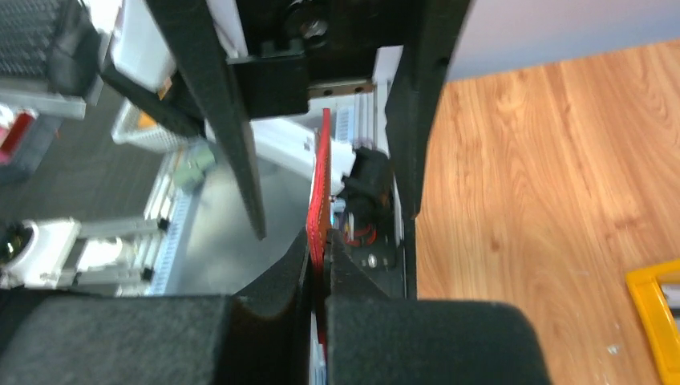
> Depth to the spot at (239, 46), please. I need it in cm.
15 centimeters
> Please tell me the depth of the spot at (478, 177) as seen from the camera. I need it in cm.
56 centimeters
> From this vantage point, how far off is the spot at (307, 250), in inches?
4 inches
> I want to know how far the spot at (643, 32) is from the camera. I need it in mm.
586 millimeters
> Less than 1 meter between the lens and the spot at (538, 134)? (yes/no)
yes
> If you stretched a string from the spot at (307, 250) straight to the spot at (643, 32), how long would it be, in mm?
770 millimeters
